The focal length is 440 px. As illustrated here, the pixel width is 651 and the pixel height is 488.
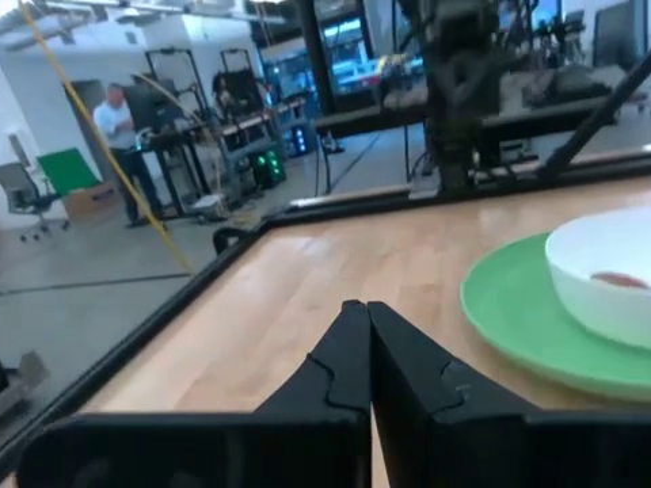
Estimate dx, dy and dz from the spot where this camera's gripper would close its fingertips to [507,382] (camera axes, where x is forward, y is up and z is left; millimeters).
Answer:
(225, -87, -129)

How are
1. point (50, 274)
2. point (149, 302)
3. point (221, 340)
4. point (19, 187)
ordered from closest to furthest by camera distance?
point (221, 340) → point (149, 302) → point (50, 274) → point (19, 187)

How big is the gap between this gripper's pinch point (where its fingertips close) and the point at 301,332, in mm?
381

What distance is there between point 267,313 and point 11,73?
6.307m

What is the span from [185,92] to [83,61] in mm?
1184

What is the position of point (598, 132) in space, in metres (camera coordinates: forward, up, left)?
(0.660, 0.170, -0.415)

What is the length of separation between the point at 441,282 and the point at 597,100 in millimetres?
734

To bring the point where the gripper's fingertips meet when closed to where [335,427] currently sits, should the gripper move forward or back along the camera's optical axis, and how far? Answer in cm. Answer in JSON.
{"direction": "back", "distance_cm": 7.5}

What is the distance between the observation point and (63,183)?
549.1 cm

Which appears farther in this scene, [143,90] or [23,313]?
[143,90]

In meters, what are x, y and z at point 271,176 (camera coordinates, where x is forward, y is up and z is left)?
(5.033, 0.764, 0.612)

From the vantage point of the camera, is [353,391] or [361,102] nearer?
[353,391]

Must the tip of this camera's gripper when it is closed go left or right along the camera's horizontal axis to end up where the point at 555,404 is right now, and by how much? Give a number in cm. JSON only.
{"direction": "right", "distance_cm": 15.0}

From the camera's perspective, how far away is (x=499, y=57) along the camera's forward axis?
1.499 feet

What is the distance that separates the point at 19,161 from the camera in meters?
5.397

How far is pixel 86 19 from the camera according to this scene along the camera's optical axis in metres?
4.772

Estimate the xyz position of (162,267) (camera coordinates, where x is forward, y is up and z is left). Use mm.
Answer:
(3566, -194, 1327)

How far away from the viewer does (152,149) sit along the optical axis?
172.09 inches

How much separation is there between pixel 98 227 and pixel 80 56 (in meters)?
1.928

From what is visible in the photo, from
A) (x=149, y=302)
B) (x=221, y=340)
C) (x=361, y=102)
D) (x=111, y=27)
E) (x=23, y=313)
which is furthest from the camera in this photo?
(x=111, y=27)

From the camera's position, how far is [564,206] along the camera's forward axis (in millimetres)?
630

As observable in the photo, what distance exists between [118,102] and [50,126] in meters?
1.935

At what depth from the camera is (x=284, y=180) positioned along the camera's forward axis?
512.2cm

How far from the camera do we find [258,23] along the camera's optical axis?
514.3 centimetres

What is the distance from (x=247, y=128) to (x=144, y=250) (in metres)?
1.781

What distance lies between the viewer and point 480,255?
0.550 metres
